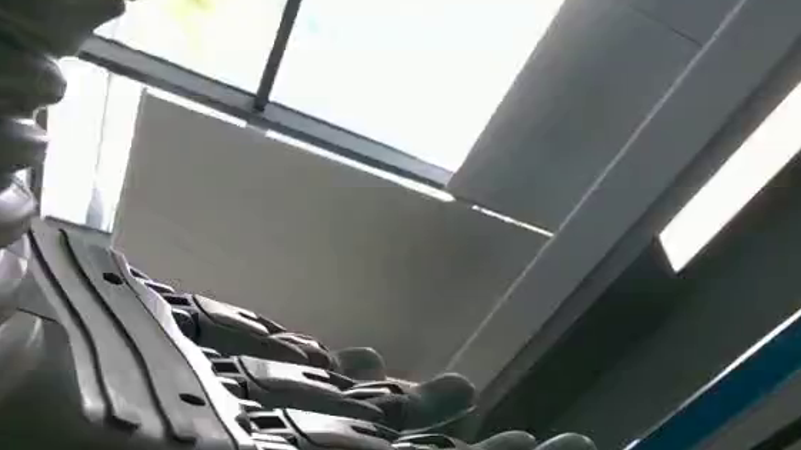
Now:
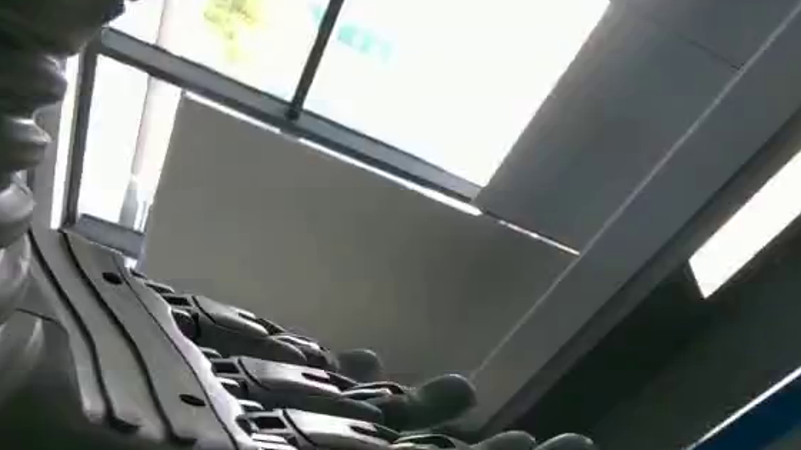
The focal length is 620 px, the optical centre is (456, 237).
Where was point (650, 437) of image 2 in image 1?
[628, 413]
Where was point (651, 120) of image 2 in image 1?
[617, 100]
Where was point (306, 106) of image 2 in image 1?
[272, 97]
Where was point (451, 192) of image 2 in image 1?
[423, 179]
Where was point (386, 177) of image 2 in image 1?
[356, 167]
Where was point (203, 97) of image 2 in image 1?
[165, 93]
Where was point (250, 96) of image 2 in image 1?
[214, 89]
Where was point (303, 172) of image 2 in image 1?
[272, 164]
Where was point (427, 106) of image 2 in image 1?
[394, 94]
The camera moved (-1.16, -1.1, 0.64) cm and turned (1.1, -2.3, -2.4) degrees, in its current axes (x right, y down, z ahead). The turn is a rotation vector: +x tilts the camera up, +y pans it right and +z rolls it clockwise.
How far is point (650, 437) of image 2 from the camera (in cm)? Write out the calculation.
Same point in image 1: (628, 413)
Lens distortion: small
With the camera's turn undone = (628, 413) rotated by (-1.1, 2.3, 2.4) degrees = (648, 436)
Disparity in x = 648 − 650 = -2 px, too small to triangulate
Depth ≈ 354.0 cm
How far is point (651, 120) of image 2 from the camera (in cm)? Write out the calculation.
Same point in image 1: (617, 100)
Lens distortion: small
With the camera's turn undone = (617, 100) rotated by (-1.1, 2.3, 2.4) degrees = (649, 118)
Disparity in x = 649 − 651 = -2 px, too small to triangulate
Depth ≈ 286.9 cm
